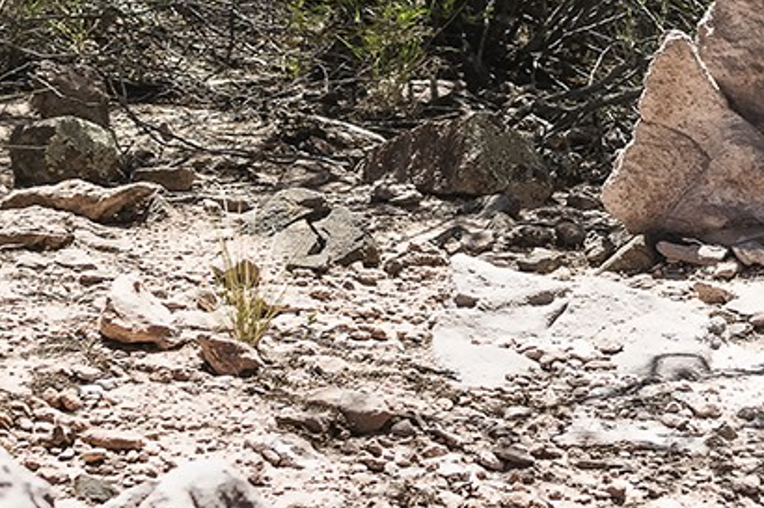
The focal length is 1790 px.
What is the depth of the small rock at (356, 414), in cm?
343.8
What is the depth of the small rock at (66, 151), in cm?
496.5
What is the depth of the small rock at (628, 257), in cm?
450.4
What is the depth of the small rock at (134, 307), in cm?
367.6
